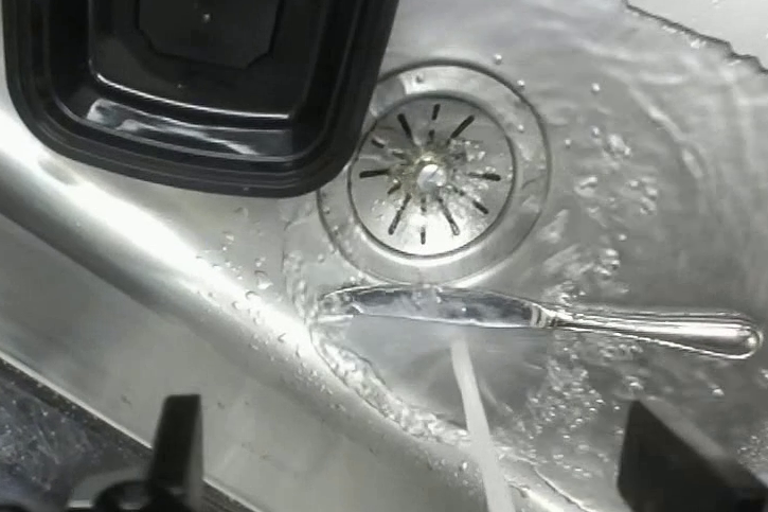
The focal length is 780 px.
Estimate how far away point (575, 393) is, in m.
0.43
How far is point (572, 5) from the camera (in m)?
0.34
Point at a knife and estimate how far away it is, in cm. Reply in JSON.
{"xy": [657, 329], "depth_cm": 40.9}
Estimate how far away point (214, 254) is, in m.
0.40
